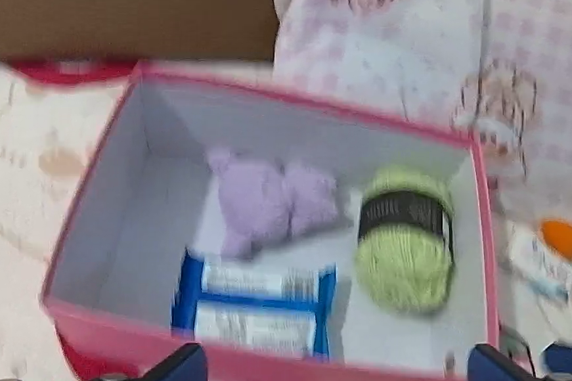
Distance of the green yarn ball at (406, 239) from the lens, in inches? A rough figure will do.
The distance between the lens and the green yarn ball at (406, 239) is 15 inches.
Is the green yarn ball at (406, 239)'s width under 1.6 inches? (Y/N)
N.
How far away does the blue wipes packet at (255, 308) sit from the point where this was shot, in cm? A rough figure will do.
The estimated depth of the blue wipes packet at (255, 308) from the camera is 38 centimetres.
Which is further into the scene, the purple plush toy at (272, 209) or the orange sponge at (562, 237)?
Between the purple plush toy at (272, 209) and the orange sponge at (562, 237), the one lying at greater depth is the orange sponge.
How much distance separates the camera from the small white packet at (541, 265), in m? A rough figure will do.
Along the camera's viewing axis, the small white packet at (541, 265) is 0.46 metres out.
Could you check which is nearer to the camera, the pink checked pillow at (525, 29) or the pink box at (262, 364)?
In the depth comparison of the pink checked pillow at (525, 29) and the pink box at (262, 364), the closer one is the pink box.
